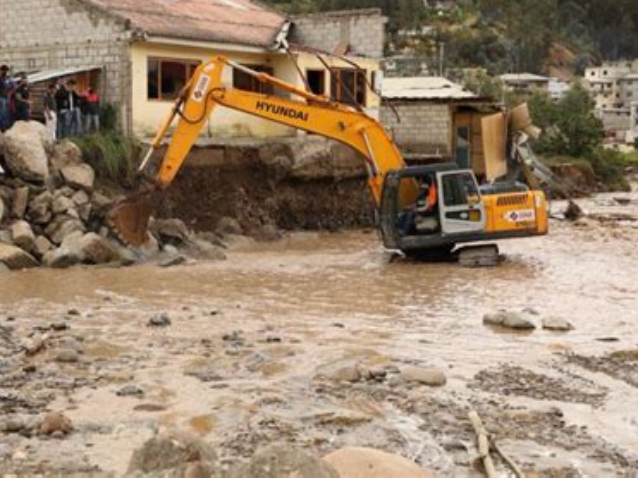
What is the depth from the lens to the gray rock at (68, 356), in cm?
1086.7
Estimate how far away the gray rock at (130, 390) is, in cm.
960.2
